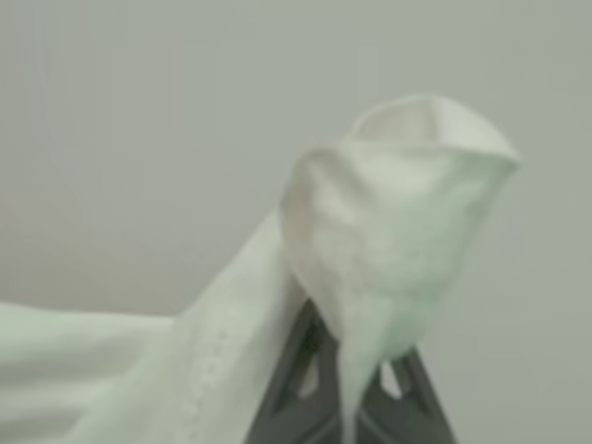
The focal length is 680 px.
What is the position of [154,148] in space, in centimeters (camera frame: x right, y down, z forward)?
(-6.5, -3.4, 32.2)

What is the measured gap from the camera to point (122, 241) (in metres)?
0.335

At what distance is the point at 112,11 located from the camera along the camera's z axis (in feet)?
1.011

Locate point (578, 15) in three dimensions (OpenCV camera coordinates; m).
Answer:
(0.123, -0.090, 0.292)

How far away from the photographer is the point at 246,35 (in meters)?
0.306

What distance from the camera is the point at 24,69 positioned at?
31.7 centimetres

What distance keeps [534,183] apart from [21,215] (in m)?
0.246

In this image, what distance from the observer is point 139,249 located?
13.20 inches

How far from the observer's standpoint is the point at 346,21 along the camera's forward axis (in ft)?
0.987

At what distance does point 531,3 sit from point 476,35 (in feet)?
0.087

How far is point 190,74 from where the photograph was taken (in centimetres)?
31.2

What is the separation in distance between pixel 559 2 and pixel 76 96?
0.218 meters

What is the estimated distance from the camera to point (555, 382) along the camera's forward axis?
33.7 cm

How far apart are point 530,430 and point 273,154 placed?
198mm

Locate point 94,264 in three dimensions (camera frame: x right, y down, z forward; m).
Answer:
(-0.099, 0.021, 0.339)

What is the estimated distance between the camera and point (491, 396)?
344mm
